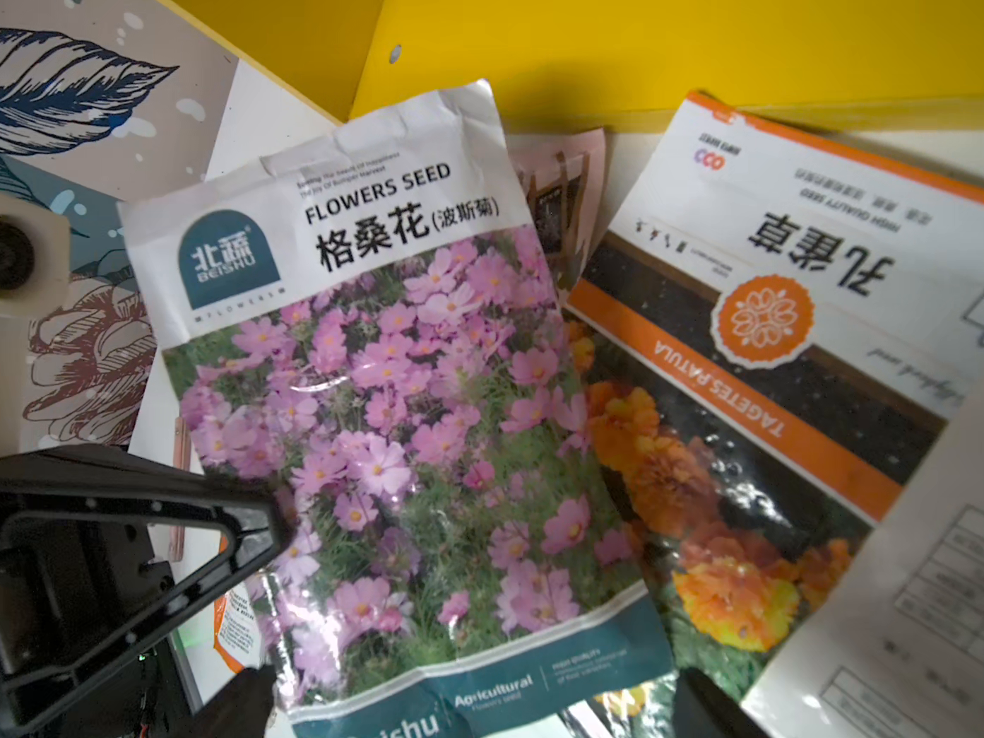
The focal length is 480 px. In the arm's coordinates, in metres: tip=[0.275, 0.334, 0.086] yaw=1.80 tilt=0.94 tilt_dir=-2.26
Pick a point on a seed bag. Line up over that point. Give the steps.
Seed bag: pixel (347, 284)
Spot straight below the gripper: (583, 649)
Offset right in the picture ≈ -0.038 m
Offset up in the picture ≈ 0.093 m
Picture right, in the arm's axes = (cos(yaw), sin(yaw)) = (cos(1.80), sin(1.80)) = (-0.227, 0.974)
Picture up, in the arm's axes = (-sin(yaw), cos(yaw)) = (-0.974, -0.227)
Move = offset right * picture right + offset up * picture up = -0.038 * (-0.227, 0.974) + 0.093 * (-0.974, -0.227) = (-0.082, -0.058) m
Target = tip + move = (0.275, 0.334) + (-0.082, -0.058) = (0.193, 0.276) m
Length of the move = sqrt((-0.082)^2 + (-0.058)^2) = 0.100 m
Already lined up (within 0.02 m)? 0.100 >= 0.02, so no
